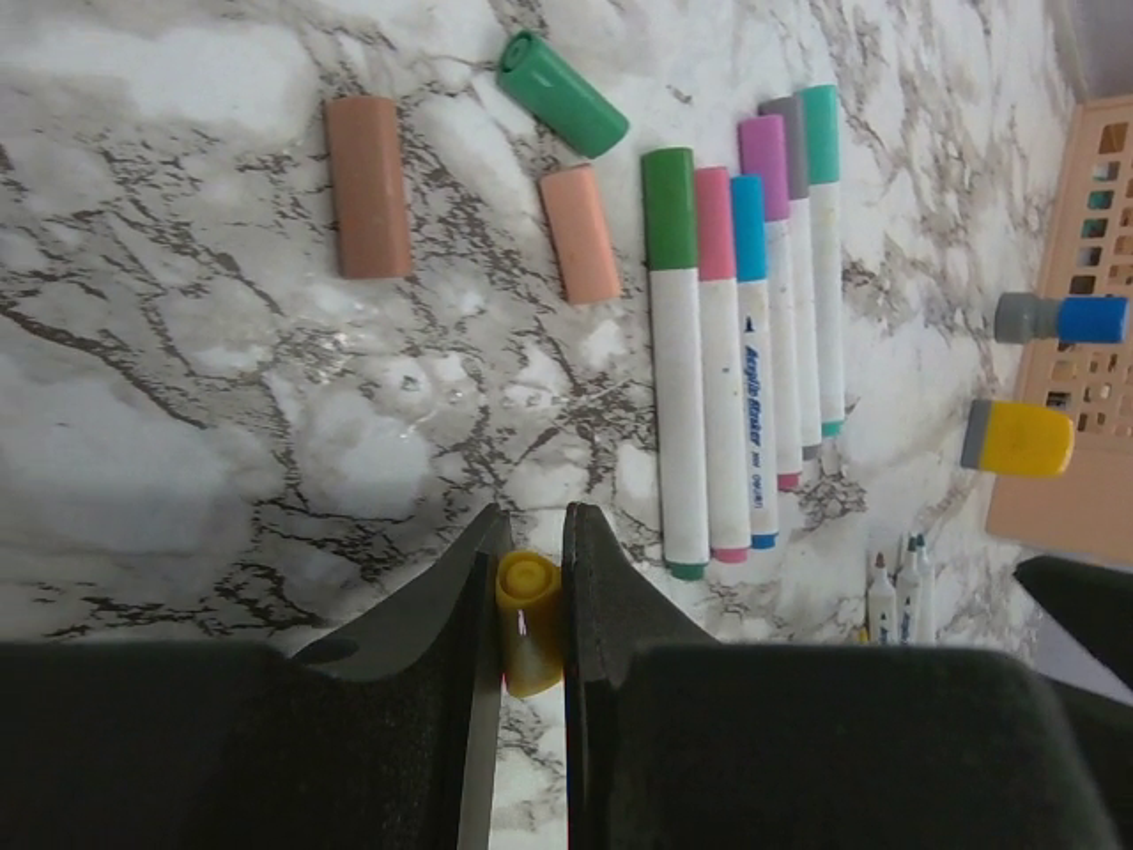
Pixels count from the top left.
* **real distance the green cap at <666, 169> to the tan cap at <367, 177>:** 9 cm
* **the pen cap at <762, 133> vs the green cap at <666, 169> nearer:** The green cap
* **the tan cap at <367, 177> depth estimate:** 12 cm
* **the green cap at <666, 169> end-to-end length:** 3 cm
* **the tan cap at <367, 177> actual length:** 3 cm
